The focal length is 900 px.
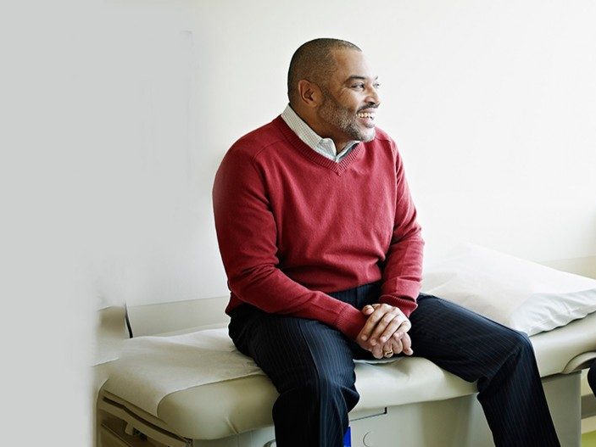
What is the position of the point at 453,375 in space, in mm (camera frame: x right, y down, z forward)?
(338, 329, 1962)

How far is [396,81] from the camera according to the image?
2.66m

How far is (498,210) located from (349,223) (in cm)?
106

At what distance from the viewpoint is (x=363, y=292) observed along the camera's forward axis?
206 cm

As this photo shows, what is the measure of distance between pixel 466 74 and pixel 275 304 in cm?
126

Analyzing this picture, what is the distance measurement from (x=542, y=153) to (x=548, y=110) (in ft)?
0.48

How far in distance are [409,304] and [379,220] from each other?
0.21 metres

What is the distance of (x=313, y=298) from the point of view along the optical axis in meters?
1.91

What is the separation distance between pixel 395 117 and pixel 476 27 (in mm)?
434

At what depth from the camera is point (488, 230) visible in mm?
2930

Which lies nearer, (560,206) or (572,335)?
(572,335)

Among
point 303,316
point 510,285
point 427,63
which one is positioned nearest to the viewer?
point 303,316

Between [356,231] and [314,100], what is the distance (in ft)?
1.02

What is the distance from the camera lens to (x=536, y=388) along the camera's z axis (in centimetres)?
198

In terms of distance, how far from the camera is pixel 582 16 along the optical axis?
3063mm

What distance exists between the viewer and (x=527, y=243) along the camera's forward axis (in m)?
3.04

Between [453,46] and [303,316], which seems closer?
[303,316]

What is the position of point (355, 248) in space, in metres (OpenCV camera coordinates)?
(0.13, 0.06, 2.04)

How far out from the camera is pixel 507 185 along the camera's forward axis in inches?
117

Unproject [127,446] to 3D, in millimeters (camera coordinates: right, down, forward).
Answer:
(-355, 465, 1877)

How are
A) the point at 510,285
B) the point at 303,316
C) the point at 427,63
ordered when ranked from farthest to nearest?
the point at 427,63, the point at 510,285, the point at 303,316

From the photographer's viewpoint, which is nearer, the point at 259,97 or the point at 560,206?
the point at 259,97

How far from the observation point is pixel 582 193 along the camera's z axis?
124 inches
